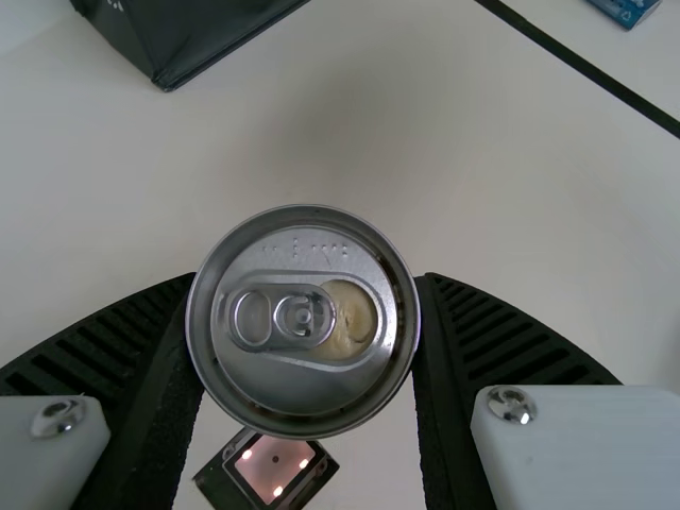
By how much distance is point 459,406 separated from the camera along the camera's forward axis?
78 mm

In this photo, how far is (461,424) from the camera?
0.074m

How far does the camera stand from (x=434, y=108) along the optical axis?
1.152 feet

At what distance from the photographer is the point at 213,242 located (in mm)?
300

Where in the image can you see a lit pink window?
[274,468]

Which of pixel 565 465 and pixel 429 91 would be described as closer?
pixel 565 465

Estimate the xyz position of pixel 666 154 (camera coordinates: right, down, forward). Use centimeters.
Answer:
(27.7, -8.0, 34.8)

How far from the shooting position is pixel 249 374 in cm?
9.7

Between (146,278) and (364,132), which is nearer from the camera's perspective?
(146,278)

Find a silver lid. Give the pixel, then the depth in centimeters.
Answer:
(303, 335), 9.5 centimeters

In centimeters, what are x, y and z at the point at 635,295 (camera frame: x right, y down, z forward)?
(21.9, 3.5, 30.3)

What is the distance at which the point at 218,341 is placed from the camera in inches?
3.85

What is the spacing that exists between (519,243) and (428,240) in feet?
0.228

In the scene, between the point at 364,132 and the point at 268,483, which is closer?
the point at 268,483

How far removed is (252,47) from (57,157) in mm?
183

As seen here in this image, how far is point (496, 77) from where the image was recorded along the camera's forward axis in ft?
1.203

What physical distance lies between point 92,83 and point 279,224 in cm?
32.9

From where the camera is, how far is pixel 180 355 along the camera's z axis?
0.305 feet
